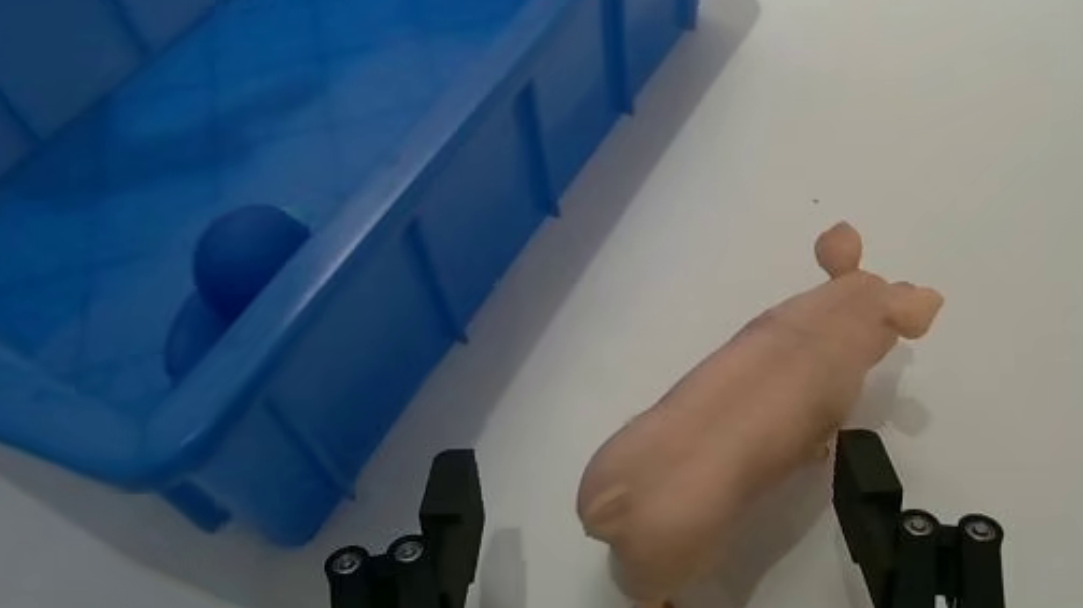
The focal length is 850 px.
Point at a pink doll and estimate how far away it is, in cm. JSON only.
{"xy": [755, 392], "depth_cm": 16.2}
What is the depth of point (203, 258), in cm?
18.6
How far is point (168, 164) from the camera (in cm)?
26.2
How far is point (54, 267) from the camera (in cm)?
23.9
